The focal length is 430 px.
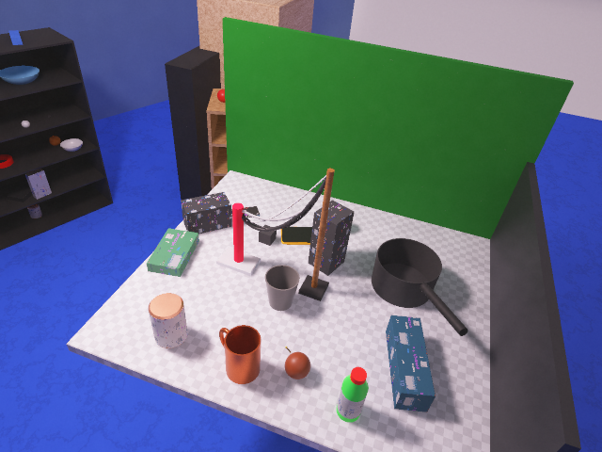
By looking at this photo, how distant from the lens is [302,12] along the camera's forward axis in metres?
2.44

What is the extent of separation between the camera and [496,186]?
125.8cm

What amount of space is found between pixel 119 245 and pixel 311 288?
1.81m

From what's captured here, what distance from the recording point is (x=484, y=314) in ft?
3.67

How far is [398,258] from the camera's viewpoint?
1.23 m

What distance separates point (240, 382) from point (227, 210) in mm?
527

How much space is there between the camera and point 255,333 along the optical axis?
90.4 centimetres

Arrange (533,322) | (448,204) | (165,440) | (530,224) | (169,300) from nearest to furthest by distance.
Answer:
(533,322) → (169,300) → (530,224) → (448,204) → (165,440)

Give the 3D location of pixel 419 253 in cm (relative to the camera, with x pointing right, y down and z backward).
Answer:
(33.1, 7.7, -119.3)

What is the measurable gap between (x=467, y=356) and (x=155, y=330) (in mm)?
720

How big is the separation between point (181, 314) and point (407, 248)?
0.64m

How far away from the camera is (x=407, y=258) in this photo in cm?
122.2

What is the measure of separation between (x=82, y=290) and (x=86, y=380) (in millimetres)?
556

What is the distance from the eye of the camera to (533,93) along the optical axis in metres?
1.08

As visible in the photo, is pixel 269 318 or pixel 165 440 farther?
pixel 165 440

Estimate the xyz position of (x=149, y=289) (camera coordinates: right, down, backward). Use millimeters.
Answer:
(-388, 162, -1096)

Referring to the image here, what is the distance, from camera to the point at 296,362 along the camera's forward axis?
0.90 m

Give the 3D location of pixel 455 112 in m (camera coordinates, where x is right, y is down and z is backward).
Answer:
(0.423, -0.310, -1.173)

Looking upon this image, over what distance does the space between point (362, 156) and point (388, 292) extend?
1.503 feet

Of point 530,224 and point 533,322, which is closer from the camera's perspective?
point 533,322

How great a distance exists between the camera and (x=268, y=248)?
49.29 inches

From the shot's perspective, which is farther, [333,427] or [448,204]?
[448,204]

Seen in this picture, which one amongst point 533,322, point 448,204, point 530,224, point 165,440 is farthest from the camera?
point 165,440
